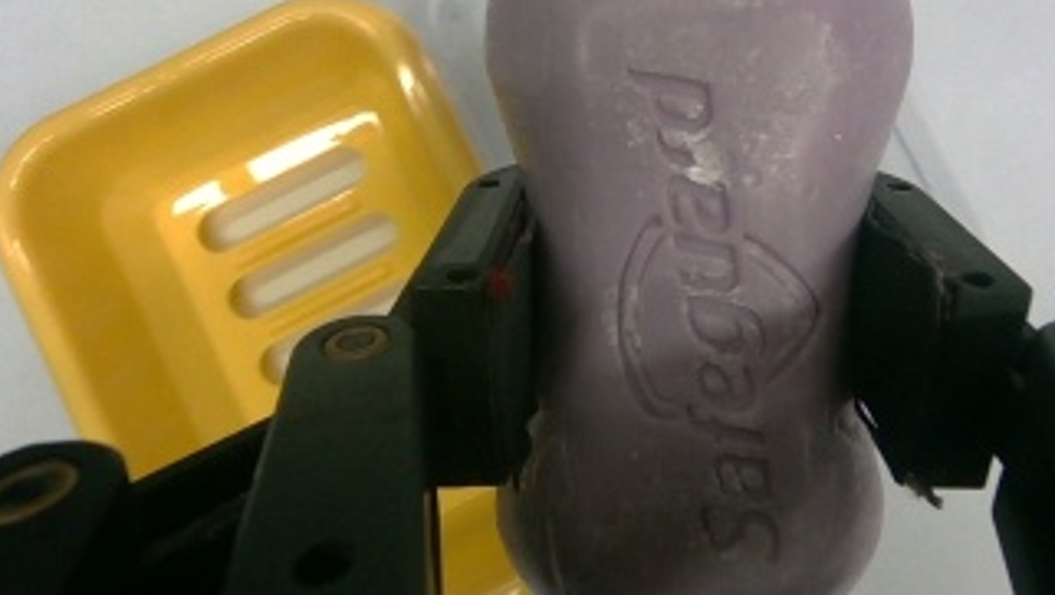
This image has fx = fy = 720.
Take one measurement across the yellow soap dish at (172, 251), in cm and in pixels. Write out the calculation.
Actual size ≈ 9.1 cm
Opposite edges: (34, 328), (454, 118)
Size in pixels = √((454 − 34)² + (328 − 118)²) = 470 px
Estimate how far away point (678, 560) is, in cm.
7.0
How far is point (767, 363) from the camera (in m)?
0.071
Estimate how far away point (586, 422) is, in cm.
7.2
